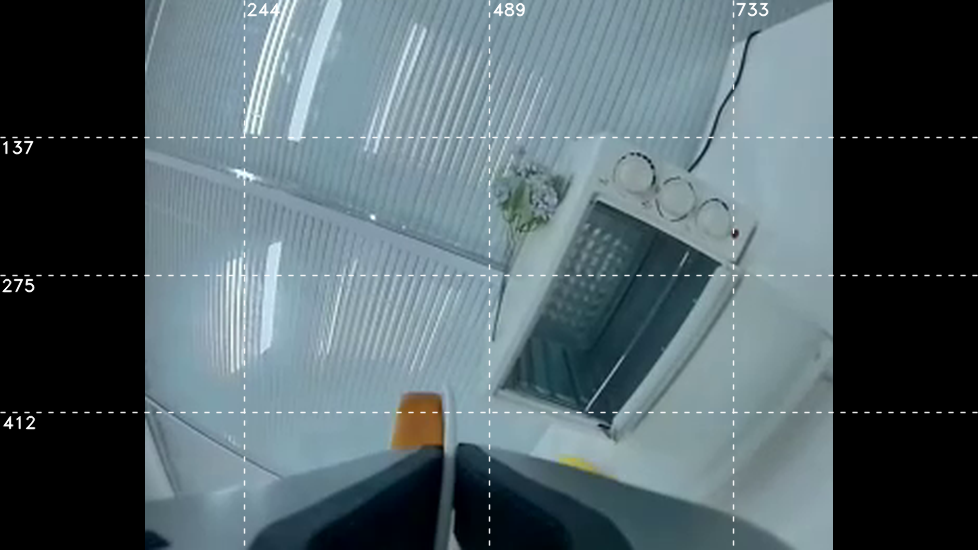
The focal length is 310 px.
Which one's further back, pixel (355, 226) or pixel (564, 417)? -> pixel (355, 226)
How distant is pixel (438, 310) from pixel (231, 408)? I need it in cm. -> 92.1 cm
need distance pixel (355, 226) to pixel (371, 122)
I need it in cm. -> 23.6 cm
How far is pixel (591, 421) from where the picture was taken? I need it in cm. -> 50.3 cm
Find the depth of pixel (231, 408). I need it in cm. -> 87.0 cm
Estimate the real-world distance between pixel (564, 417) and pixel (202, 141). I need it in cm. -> 108.6 cm
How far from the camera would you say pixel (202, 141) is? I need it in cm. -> 61.4 cm
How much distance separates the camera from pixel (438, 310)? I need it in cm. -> 73.7 cm
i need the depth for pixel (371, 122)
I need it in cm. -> 61.8 cm
